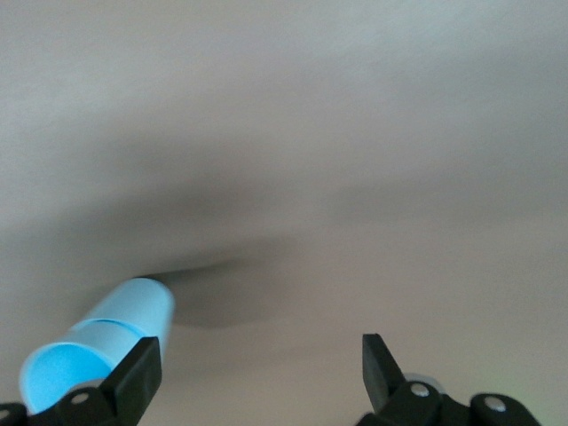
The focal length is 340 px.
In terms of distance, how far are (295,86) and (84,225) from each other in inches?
9.36

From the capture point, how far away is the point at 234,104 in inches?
11.70

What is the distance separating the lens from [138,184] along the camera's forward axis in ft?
1.042

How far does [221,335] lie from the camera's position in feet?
1.242

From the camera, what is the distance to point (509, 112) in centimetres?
30.4

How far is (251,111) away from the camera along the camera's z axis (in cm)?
29.9

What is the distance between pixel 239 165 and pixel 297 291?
0.478 feet

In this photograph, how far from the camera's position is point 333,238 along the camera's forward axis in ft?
1.124

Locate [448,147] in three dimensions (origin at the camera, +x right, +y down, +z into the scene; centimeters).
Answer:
(14.9, -6.1, 31.4)

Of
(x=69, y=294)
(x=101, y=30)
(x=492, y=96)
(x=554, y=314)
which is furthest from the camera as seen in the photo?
(x=554, y=314)

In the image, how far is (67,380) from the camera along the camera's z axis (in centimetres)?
23.7

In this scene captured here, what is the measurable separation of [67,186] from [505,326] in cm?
48.0

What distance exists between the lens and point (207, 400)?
1.347 ft

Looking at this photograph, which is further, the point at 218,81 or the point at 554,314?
the point at 554,314

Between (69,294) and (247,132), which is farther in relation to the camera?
(69,294)

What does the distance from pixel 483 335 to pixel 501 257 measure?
9.8 centimetres

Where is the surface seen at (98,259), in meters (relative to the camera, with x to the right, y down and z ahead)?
(-0.186, 0.045, 0.340)
